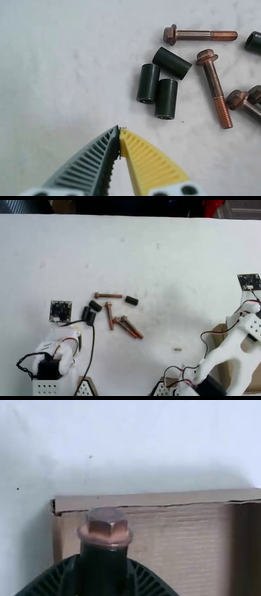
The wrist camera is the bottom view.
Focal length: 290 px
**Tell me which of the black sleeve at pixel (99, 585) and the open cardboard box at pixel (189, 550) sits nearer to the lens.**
black sleeve

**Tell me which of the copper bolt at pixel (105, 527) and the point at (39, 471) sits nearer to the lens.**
copper bolt at pixel (105, 527)

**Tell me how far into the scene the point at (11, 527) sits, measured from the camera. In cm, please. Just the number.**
18.8

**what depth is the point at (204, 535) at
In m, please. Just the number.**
0.218

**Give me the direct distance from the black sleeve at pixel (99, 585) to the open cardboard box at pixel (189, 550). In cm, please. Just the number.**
11.6

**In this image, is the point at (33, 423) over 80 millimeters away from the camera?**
Yes

